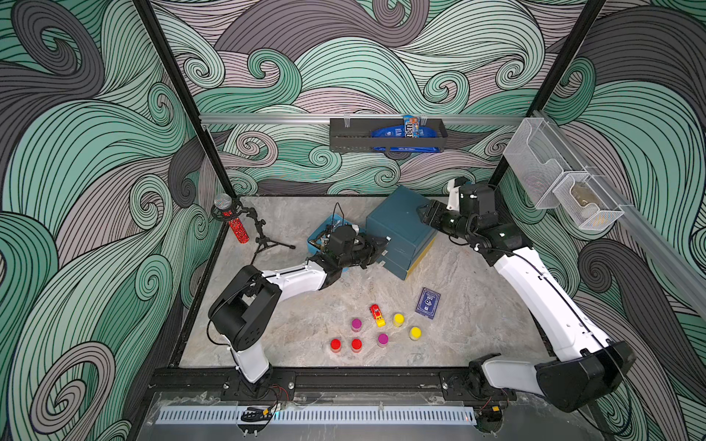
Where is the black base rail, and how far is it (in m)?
(276, 384), 0.737 m
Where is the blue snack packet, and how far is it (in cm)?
(392, 130), 94.1 cm
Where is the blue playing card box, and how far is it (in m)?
(428, 301), 0.891 m
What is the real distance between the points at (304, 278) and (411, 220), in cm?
42.2
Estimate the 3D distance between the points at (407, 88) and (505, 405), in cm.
98.2
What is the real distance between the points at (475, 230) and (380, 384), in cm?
52.6
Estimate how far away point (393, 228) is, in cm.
83.4
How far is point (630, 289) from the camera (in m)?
0.645
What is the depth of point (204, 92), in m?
0.908
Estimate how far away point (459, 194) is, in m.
0.572
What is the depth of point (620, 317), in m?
0.668
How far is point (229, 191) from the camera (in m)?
1.227
